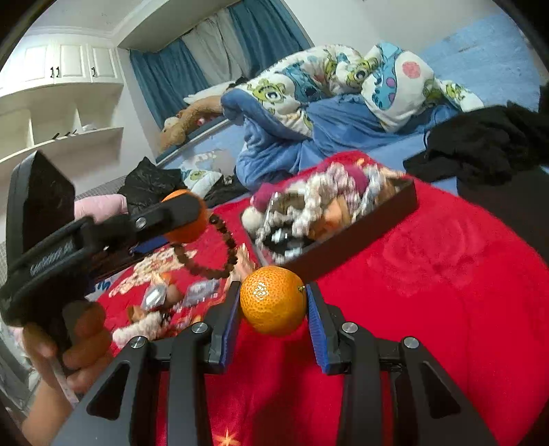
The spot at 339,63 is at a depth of 33.6 inches.
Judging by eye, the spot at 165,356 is 2.4 inches from the camera.
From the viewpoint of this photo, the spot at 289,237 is 10.1 inches away.
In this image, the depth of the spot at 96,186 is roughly 50.4 inches.
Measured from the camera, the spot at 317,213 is 8.0 inches away.
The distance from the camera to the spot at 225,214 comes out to 29.8 inches.
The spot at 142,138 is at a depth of 57.4 inches.
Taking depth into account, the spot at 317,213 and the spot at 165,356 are 6.9 inches apart.
